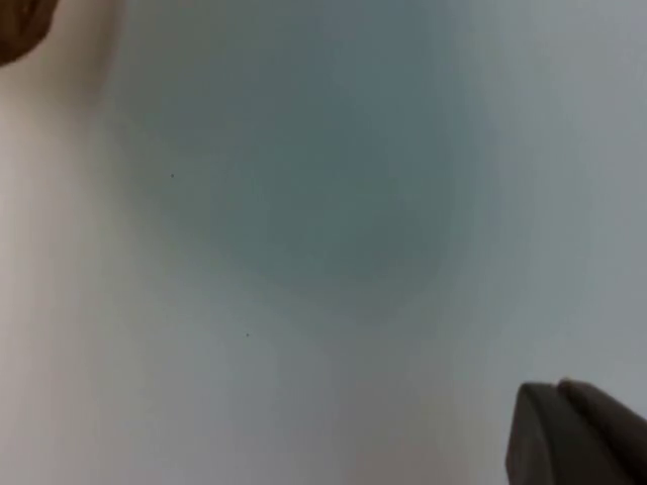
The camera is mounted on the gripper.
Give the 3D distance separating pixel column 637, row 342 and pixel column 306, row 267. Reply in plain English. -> It's about 7.1 inches.
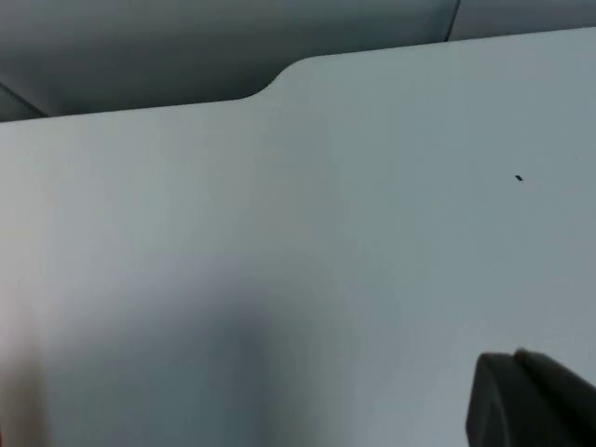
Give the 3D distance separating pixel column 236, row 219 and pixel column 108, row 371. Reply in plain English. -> It's about 5.9 inches.
